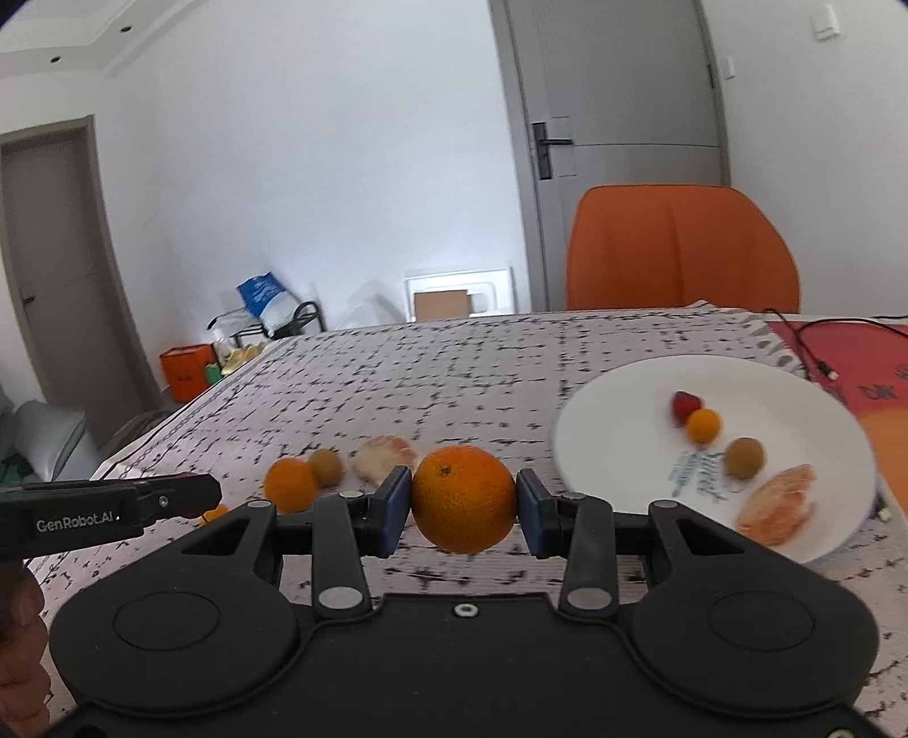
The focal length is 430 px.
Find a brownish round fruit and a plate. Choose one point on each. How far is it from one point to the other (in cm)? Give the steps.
Brownish round fruit: at (326, 465), depth ≈ 27.8 cm
Plate: at (619, 447), depth ≈ 26.0 cm
Offset across the image ≈ 19.6 cm
Depth offset = 27.8 - 26.0 = 1.8 cm
Distance = √(offset across the image² + depth offset²) = √(19.6² + 1.8²) = 19.7 cm
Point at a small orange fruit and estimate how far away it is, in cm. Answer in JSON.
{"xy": [704, 424], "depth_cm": 24.6}
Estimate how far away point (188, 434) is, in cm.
37.2
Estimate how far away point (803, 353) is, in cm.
33.3
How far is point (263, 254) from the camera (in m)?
1.91
